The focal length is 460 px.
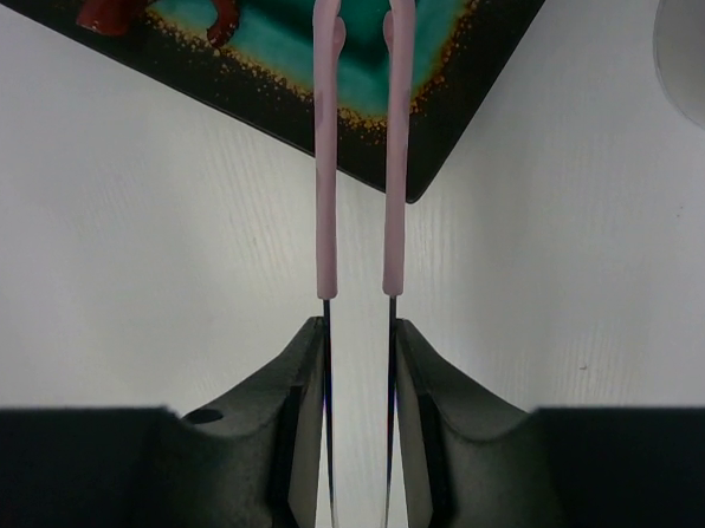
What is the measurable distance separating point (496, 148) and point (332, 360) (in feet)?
0.542

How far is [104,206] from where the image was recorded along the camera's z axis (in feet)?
0.862

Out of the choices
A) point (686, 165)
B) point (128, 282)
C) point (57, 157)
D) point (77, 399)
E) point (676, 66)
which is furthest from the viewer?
point (77, 399)

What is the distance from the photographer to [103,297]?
298mm

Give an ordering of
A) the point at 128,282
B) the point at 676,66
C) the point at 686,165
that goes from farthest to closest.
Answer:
the point at 128,282
the point at 686,165
the point at 676,66

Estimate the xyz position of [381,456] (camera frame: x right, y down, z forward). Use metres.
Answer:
(0.022, 0.144, 0.344)

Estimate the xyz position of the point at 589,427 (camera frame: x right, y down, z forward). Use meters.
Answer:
(0.017, 0.012, 0.033)

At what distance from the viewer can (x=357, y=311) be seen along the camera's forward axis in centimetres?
27.8

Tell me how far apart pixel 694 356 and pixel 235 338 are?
28.1 cm

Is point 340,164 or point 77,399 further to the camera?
point 77,399

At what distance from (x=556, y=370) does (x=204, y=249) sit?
225 mm

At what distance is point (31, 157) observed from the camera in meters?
0.253

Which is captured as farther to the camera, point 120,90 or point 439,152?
point 120,90

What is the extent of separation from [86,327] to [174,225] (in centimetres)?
11.4

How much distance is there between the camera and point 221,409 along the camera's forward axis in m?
0.077

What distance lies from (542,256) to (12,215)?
303 mm

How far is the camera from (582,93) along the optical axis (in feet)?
0.660

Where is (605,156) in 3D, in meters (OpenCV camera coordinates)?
(0.119, -0.051, 0.214)

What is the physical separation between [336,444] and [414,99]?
0.833ft

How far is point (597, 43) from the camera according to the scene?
190mm

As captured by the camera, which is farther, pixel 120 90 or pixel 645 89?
pixel 120 90

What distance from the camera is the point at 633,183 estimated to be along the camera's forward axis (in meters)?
0.218

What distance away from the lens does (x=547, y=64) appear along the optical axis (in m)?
0.197
